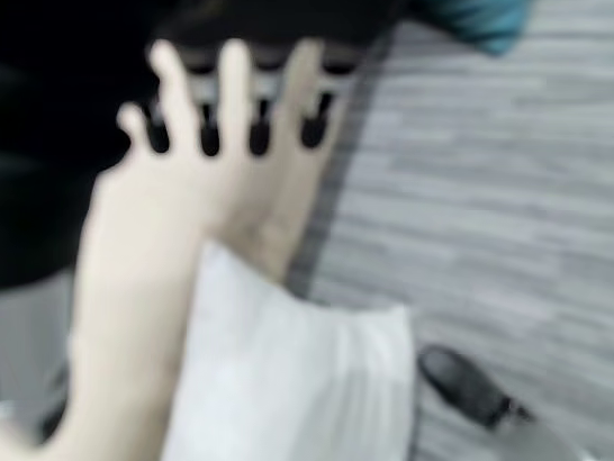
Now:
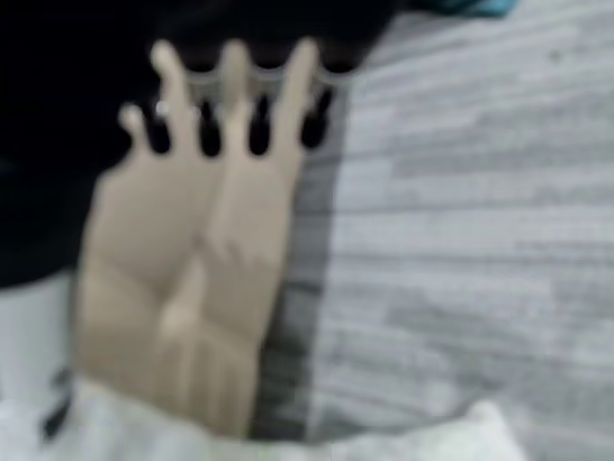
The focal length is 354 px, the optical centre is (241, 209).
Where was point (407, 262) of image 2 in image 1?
[380, 227]
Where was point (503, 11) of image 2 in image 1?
[498, 51]
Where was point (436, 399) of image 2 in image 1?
[377, 301]
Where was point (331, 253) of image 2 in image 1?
[335, 213]
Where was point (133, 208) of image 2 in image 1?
[245, 198]
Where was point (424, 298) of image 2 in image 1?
[384, 249]
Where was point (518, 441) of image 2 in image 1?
[410, 324]
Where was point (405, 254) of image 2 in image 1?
[380, 222]
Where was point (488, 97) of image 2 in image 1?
[463, 122]
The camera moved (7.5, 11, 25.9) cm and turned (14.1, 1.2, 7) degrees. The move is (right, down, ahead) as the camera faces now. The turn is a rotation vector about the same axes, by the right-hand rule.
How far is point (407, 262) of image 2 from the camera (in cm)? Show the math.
Same point in image 1: (380, 227)
Lens distortion: small
Without the rotation = (380, 227) rotated by (-14.1, -1.2, -7) degrees = (383, 299)
Parallax in y = 299 - 262 = 37 px
Pixels from centre = 299 - 209 = 90 px
Depth = (focal length · move down - pixels from centre · move ahead) / parallax = (354 · 11 - 90 · 25.9) / 37 = (3894 - 2331) / 37 = 1563 / 37 = 42.2 cm
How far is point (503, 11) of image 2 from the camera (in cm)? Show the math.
Same point in image 1: (498, 51)
Lens distortion: small
Without the rotation = (498, 51) rotated by (-14.1, -1.2, -7) degrees = (453, 122)
Parallax in y = 122 - 11 = 111 px
Pixels from centre = 122 - 209 = -87 px
Depth = (focal length · move down - pixels from centre · move ahead) / parallax = (354 · 11 - (-87) · 25.9) / 111 = (3894 - (-2253.3)) / 111 = 6147.3 / 111 = 55.4 cm
